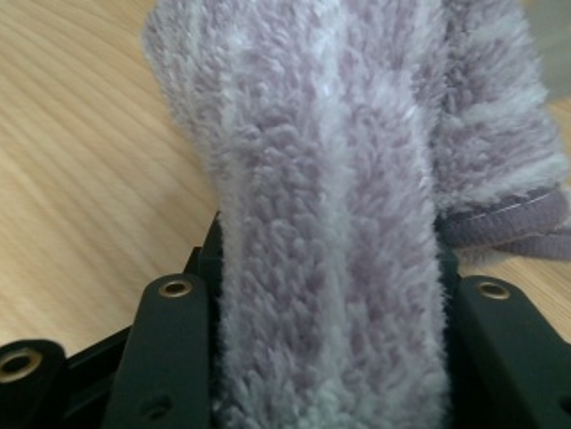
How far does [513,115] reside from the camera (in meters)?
0.08

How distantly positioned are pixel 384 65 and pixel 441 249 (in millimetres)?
39

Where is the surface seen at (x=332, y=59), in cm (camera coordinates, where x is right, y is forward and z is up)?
(0.8, 7.0, 2.8)

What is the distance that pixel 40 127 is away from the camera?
0.13 meters

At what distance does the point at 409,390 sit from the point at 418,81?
0.183 feet

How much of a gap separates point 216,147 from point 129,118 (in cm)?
8.7

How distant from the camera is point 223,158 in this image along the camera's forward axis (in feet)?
0.24

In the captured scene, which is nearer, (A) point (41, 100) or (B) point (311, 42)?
(B) point (311, 42)

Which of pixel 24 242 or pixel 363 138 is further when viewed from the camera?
pixel 24 242

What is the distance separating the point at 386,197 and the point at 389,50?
28 millimetres

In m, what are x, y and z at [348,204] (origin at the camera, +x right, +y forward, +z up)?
(0.011, 0.065, 0.002)

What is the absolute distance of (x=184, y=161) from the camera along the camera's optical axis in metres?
0.14

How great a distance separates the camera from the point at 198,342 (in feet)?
0.20

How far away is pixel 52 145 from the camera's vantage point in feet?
0.43

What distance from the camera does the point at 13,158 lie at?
0.13 metres

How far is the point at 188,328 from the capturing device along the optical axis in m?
0.06

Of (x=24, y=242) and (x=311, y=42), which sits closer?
(x=311, y=42)
